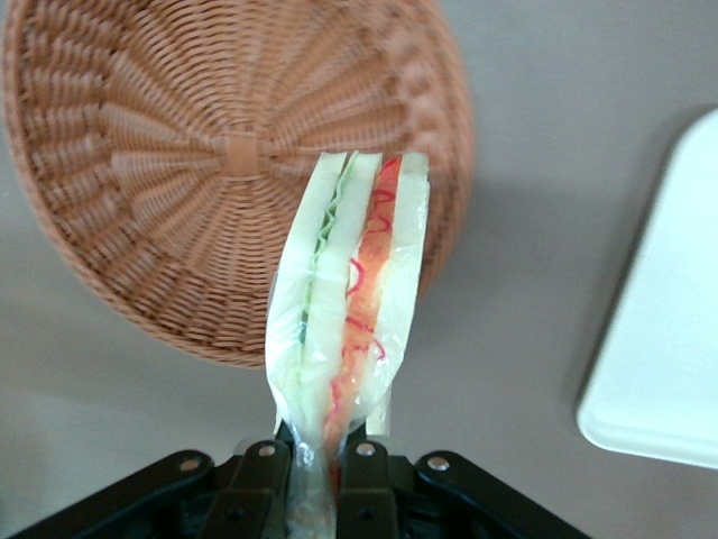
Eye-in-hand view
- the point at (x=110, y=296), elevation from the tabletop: 5 centimetres
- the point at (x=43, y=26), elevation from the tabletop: 5 centimetres
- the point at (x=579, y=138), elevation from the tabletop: 0 centimetres
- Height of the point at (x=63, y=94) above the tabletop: 3 centimetres
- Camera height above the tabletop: 31 centimetres
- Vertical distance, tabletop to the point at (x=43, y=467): 0 centimetres
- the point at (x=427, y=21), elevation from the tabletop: 6 centimetres
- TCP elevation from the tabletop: 18 centimetres
